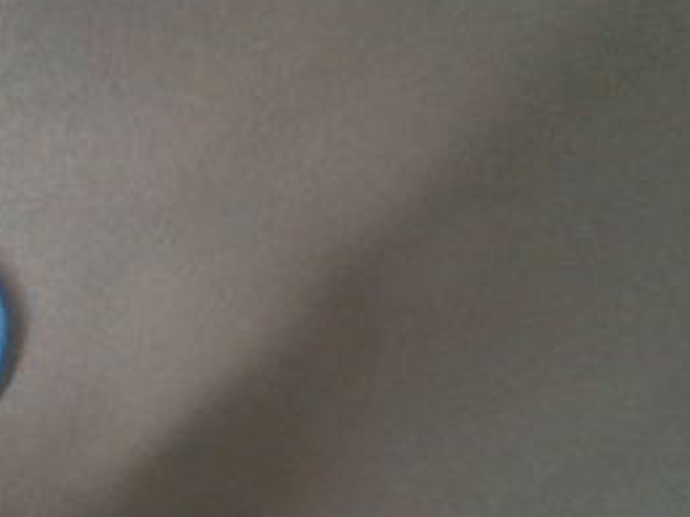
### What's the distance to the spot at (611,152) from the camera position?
0.139 metres.

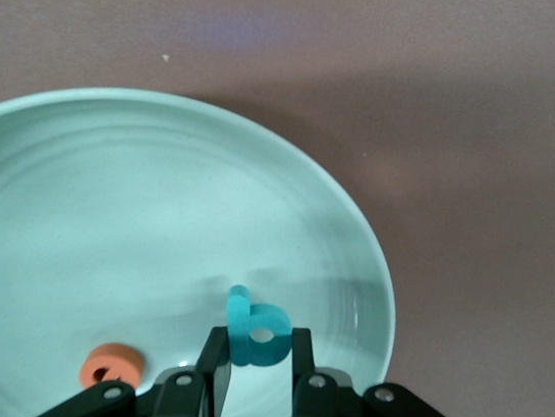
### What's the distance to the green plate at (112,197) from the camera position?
0.151 metres.

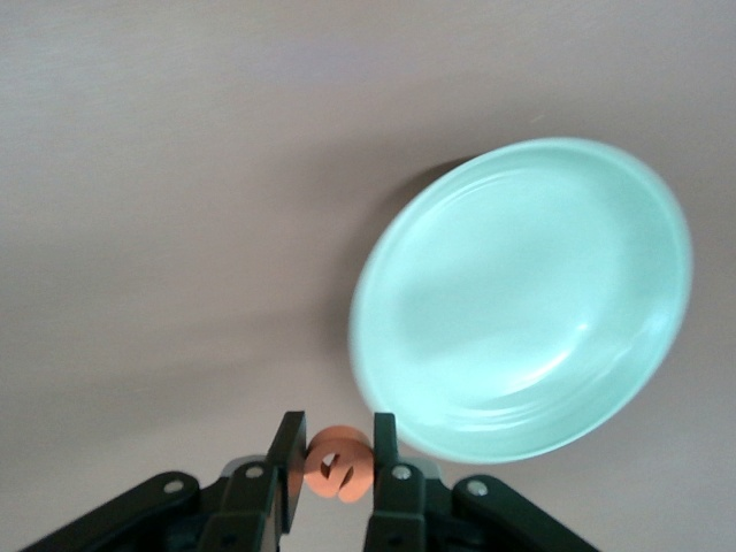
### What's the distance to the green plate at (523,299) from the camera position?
0.270 metres.

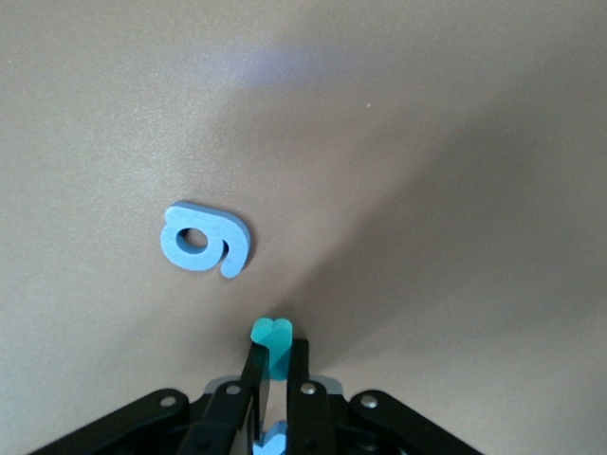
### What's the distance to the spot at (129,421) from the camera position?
0.101 metres.

